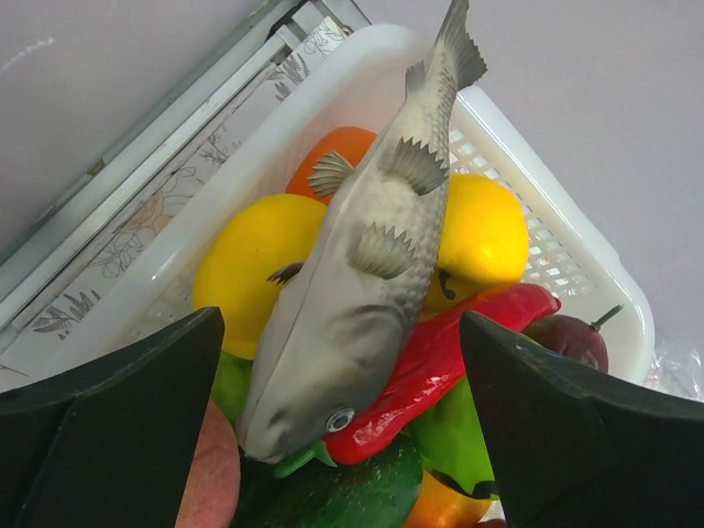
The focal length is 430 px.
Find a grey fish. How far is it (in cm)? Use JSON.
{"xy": [364, 275], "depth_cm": 13.6}
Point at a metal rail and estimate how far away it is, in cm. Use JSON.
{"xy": [166, 121], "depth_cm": 27.9}
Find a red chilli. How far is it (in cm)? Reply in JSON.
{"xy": [436, 350], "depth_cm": 17.6}
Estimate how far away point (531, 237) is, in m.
0.27
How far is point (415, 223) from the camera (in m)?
0.15
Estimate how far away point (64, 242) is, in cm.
25.0
